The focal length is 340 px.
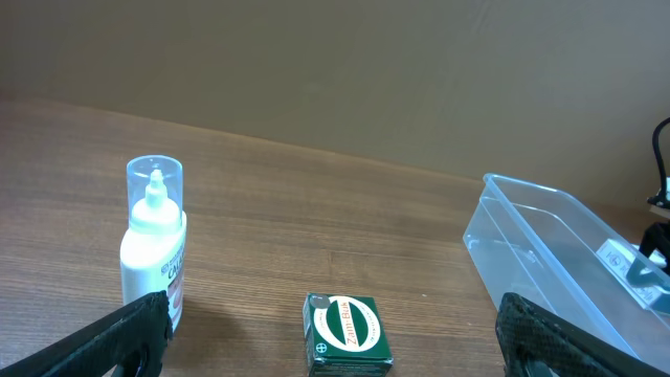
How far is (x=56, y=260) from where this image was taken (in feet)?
0.948

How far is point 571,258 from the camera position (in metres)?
0.433

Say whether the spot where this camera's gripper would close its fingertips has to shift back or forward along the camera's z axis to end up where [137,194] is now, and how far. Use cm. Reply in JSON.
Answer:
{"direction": "forward", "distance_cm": 10.0}

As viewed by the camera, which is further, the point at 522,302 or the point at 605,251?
the point at 605,251

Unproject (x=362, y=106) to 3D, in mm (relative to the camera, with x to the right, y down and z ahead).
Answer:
(46, -144, 590)

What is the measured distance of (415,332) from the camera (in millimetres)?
317

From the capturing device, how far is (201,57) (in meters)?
0.528

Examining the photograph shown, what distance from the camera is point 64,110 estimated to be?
52.1 cm

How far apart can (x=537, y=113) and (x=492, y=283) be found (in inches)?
15.24

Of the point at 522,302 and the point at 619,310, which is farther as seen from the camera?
the point at 619,310

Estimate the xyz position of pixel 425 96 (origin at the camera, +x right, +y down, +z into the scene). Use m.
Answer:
(0.155, -0.161, 0.590)

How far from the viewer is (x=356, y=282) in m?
0.356

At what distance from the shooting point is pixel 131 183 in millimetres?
195

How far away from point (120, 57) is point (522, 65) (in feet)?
2.136

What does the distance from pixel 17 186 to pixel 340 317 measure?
1.194 feet

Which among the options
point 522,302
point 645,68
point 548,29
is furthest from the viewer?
point 645,68

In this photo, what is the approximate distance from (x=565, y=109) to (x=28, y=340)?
0.788m

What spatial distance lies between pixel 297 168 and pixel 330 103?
0.427 ft

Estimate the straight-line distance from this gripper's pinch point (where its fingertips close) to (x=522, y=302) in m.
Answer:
0.049

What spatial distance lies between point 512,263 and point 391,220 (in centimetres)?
16.4

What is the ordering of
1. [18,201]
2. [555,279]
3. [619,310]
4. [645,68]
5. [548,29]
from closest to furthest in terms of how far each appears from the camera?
[555,279]
[18,201]
[619,310]
[548,29]
[645,68]

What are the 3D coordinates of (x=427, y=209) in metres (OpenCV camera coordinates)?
(0.142, 0.032, 0.531)

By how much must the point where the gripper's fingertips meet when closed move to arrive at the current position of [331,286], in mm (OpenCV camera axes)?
(-4, 64, 247)

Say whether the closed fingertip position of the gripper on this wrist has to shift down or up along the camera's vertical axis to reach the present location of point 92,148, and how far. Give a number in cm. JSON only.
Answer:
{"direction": "up", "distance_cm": 8.9}

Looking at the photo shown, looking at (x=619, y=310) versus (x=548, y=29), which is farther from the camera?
(x=548, y=29)

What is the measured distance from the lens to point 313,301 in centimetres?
28.5

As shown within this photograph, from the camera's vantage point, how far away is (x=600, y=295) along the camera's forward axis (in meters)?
0.385
